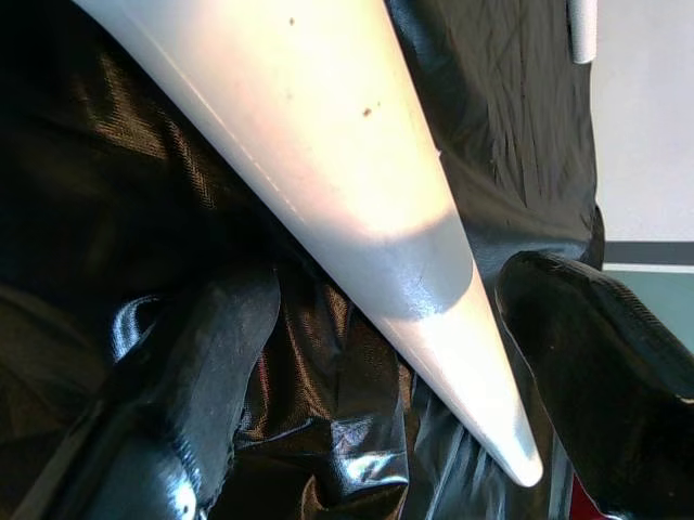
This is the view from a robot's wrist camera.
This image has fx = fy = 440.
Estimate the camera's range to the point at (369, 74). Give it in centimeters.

7.4

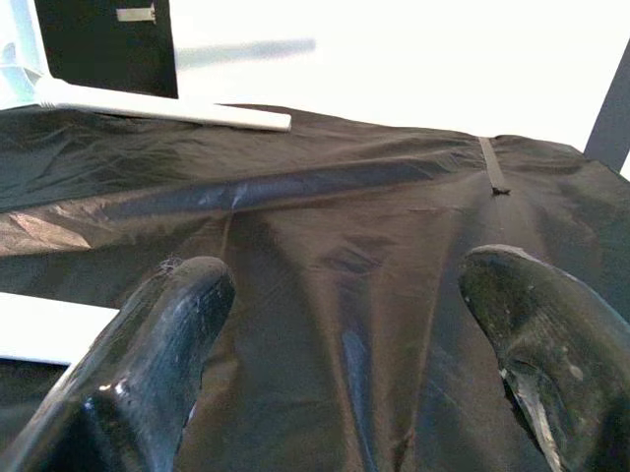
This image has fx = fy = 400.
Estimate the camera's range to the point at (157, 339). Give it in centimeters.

6.5

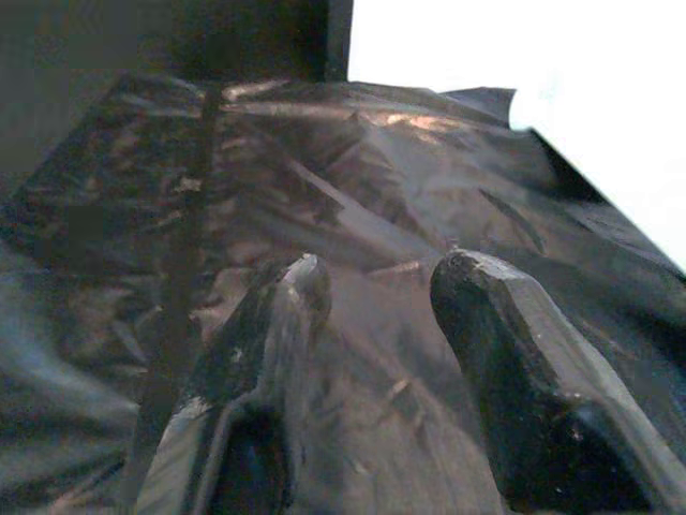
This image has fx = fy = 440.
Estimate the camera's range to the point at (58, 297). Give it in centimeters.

22.1

